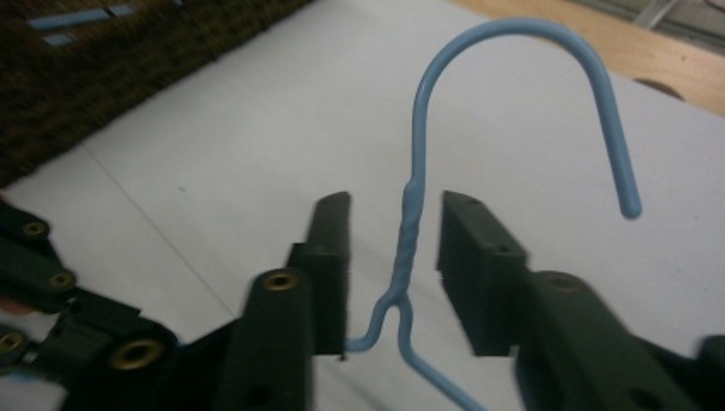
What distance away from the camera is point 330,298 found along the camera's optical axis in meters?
0.078

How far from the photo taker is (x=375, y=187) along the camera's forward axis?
231mm

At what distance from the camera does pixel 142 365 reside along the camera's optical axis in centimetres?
5.6

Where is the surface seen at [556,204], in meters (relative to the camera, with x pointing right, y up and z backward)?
(0.115, 0.000, -0.218)

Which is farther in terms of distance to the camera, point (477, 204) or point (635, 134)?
point (635, 134)

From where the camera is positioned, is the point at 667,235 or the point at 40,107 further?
the point at 40,107

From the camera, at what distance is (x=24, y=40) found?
20.6cm

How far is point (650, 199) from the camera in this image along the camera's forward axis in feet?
0.710

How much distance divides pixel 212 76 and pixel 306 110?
0.088 metres

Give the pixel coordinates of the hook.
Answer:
(513,29)

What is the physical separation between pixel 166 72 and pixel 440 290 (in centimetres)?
25.1

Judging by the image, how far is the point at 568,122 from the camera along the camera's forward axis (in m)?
0.250

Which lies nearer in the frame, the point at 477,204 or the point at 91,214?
the point at 477,204

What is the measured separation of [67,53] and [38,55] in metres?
0.014

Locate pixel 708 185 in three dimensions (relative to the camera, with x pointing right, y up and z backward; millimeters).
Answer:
(205, 11, -219)

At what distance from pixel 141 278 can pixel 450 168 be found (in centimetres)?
19.3

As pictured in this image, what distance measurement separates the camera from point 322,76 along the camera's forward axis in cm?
28.5

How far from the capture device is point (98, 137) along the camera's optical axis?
0.264 meters
